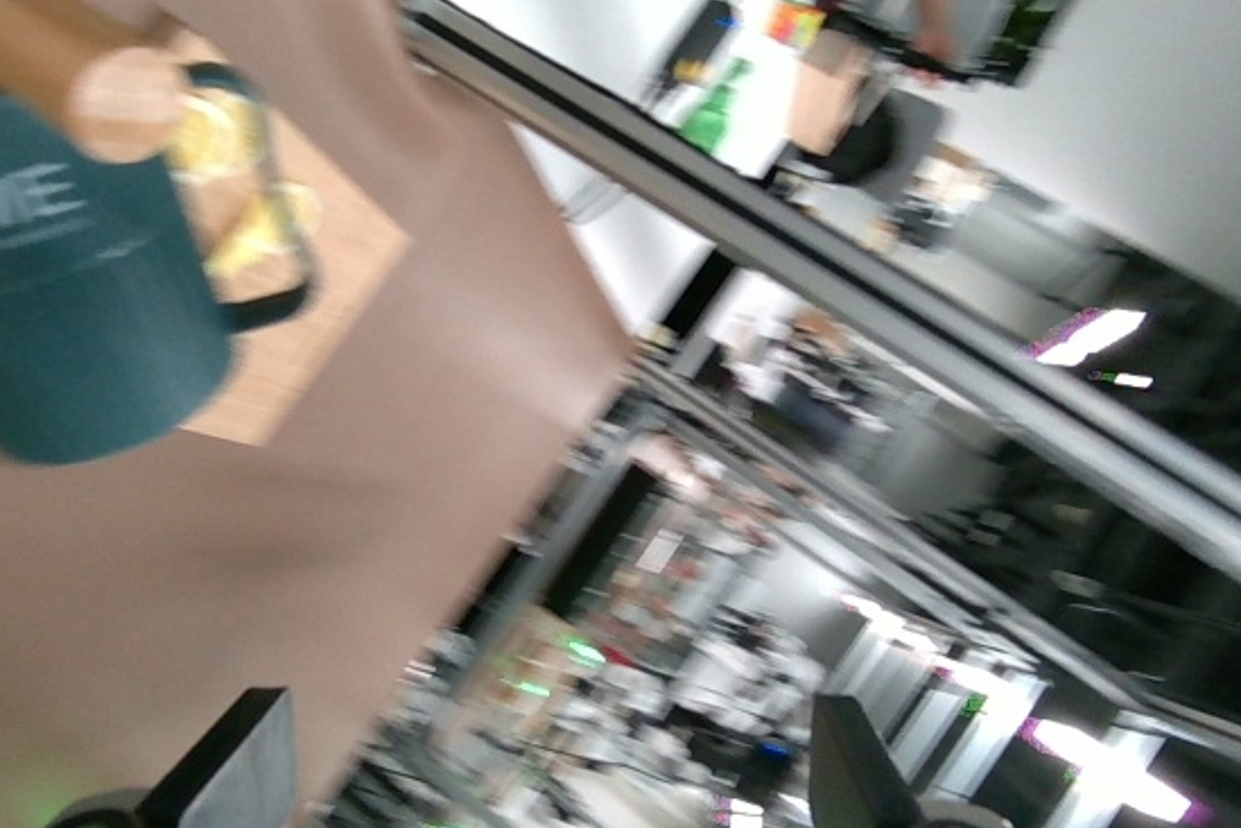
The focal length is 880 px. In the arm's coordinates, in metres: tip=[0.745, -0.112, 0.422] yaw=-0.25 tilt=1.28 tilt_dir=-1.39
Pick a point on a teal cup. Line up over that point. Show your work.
Teal cup: at (44, 277)
Going straight down, the gripper lands at: (1, 308)
Error right in the image ~ 0.012 m
Error up in the image ~ 0.002 m
Image right, in the arm's axes = (cos(yaw), sin(yaw)) = (cos(-0.25), sin(-0.25)) = (0.969, -0.247)
Image up, in the arm's axes = (-sin(yaw), cos(yaw)) = (0.247, 0.969)
Move = error right * image right + error up * image up = 0.012 * (0.969, -0.247) + 0.002 * (0.247, 0.969) = (0.012, -0.001) m
Goal = tip + move = (0.745, -0.112) + (0.012, -0.001) = (0.757, -0.113) m
Length of the move = sqrt(0.012**2 + (-0.001)**2) = 0.012 m
Lined up before moving (within 0.02 m)? 0.012 < 0.02, so yes
